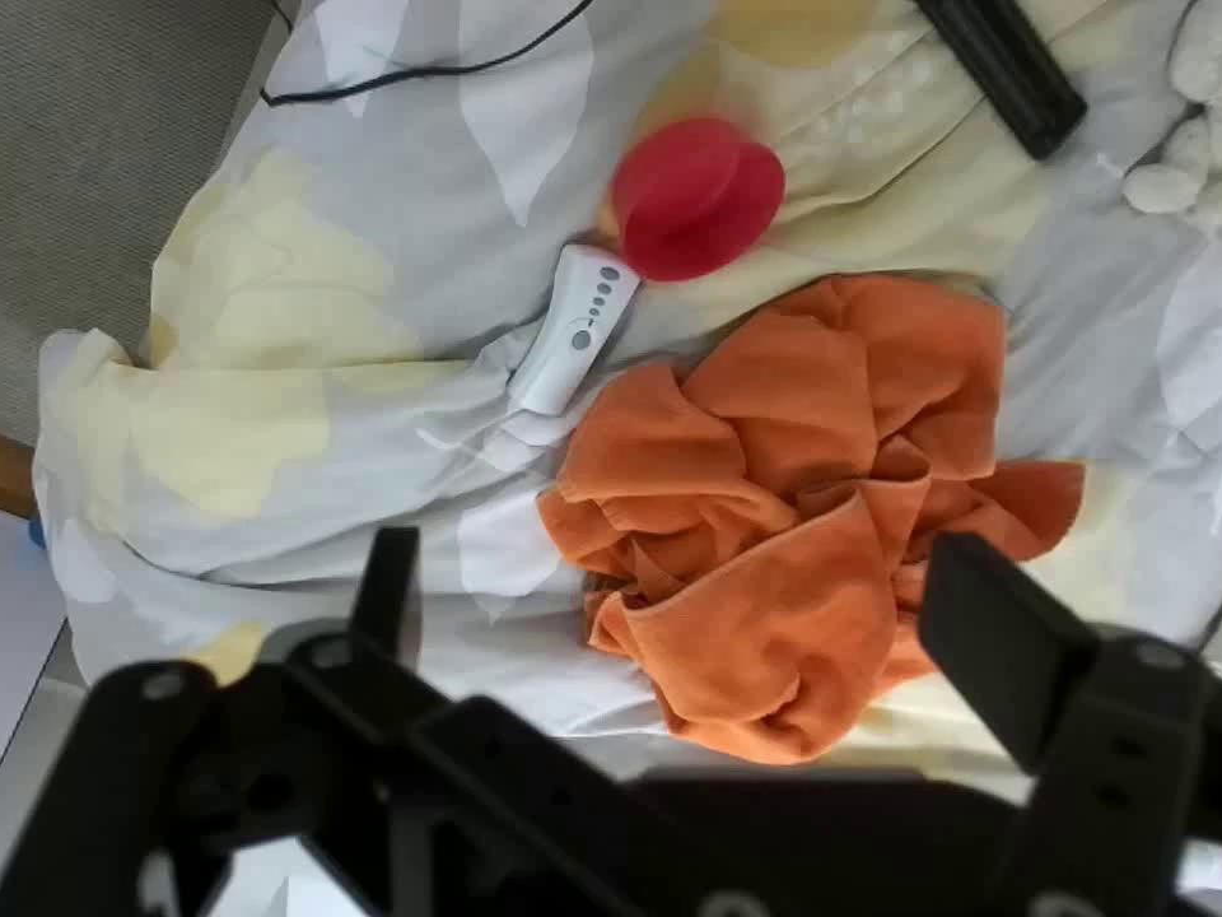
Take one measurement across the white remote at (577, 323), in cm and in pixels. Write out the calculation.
Actual span ≈ 13.0 cm
Edge pixels: (542, 413), (607, 251)
Apparent span = sqrt((607 - 542)^2 + (413 - 251)^2) = 175 px
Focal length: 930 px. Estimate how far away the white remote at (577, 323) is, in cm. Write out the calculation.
Distance = focal length * actual span / apparent span = 930 * 13.0 / 175 = 69.1 cm
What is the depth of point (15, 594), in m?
1.317
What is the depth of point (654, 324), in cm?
70.4
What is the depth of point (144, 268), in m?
1.319
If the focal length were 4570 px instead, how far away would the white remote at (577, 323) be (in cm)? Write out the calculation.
Distance = focal length * actual span / apparent span = 4570 * 13.0 / 175 = 339.5 cm
